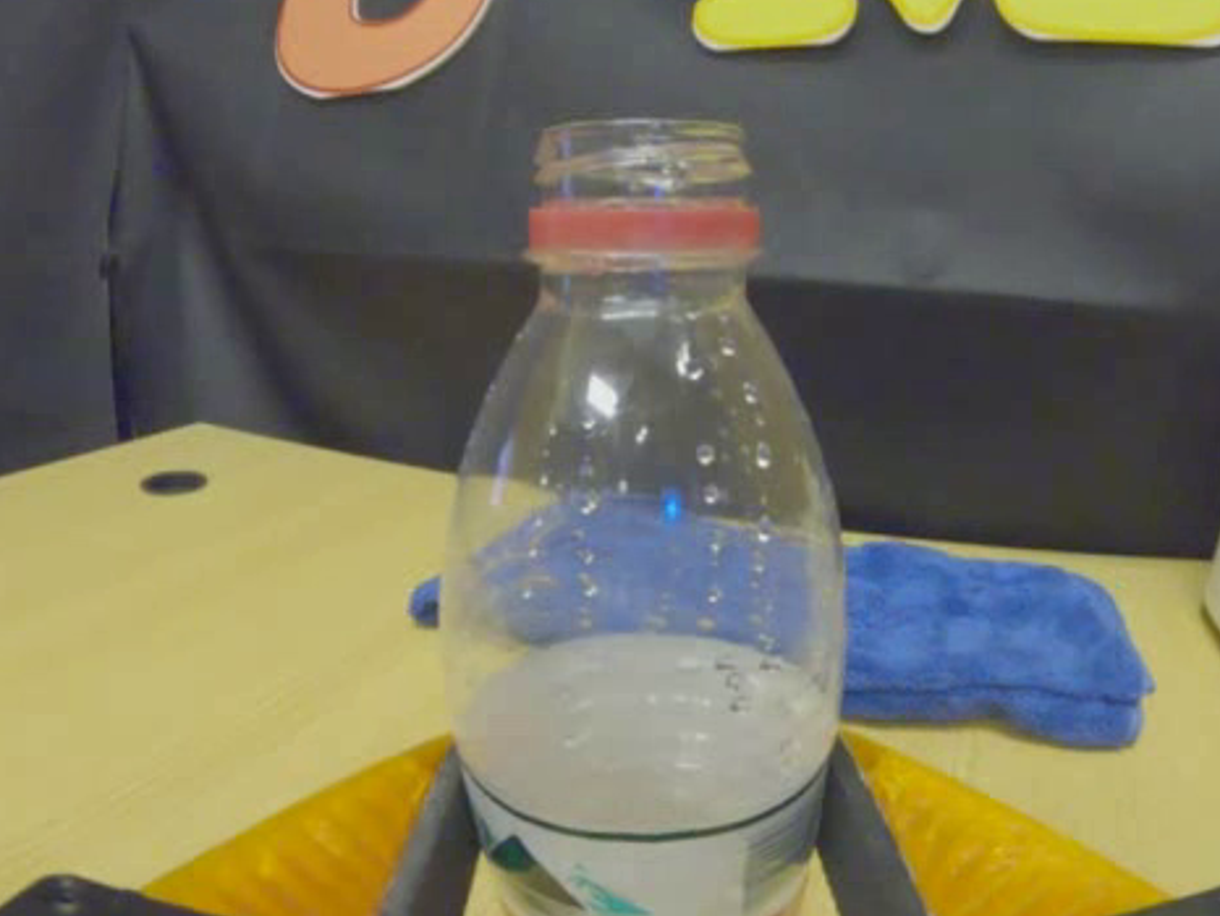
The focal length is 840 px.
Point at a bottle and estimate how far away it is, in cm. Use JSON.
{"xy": [637, 624], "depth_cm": 10.3}
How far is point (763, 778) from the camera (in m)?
0.106
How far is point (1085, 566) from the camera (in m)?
0.468
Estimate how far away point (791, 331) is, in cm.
50.1
